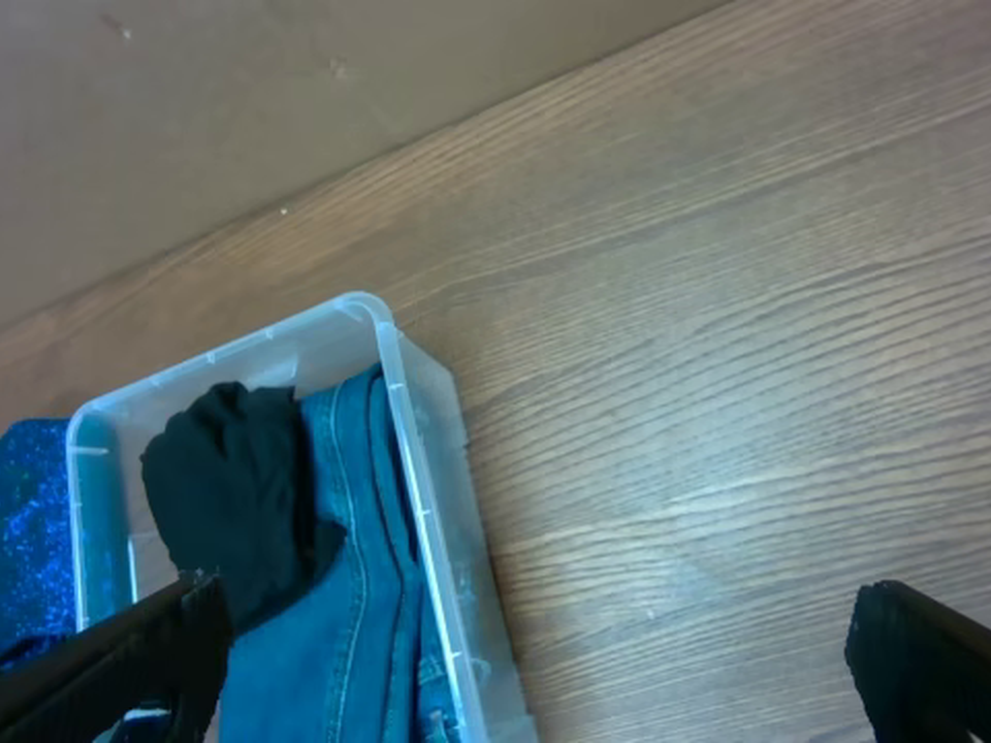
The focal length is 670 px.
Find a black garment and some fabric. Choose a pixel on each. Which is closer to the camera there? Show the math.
Black garment: pixel (226, 463), depth: about 46.4 cm
Fabric: pixel (5, 556), depth: about 58.6 cm
Depths: 46.4 < 58.6
Answer: black garment
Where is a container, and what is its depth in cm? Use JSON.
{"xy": [318, 347], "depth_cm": 47.2}
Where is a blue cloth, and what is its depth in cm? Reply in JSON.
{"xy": [327, 663], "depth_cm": 46.3}
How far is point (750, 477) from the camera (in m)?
0.47
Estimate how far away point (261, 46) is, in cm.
49.8
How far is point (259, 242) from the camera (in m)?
0.66
